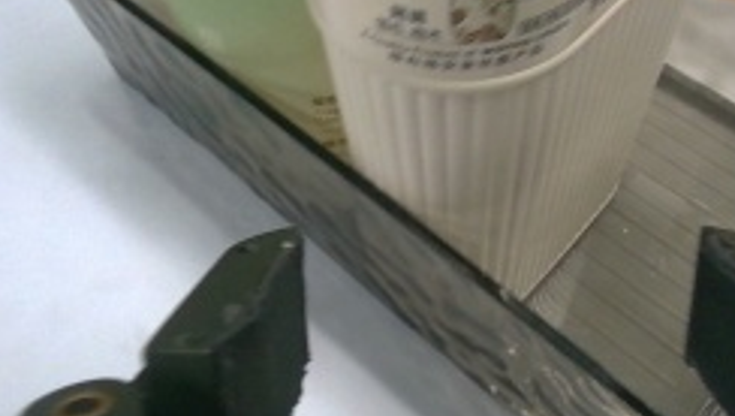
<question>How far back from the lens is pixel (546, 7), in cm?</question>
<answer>9.6 centimeters.</answer>
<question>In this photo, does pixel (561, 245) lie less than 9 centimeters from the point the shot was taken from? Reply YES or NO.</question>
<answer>NO.</answer>
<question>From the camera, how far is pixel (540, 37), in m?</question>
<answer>0.101 meters.</answer>
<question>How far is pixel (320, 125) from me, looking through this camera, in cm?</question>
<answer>18.8 centimeters.</answer>
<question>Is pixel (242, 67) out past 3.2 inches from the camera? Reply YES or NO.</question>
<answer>YES.</answer>
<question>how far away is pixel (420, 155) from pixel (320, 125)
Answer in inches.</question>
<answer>2.6 inches.</answer>
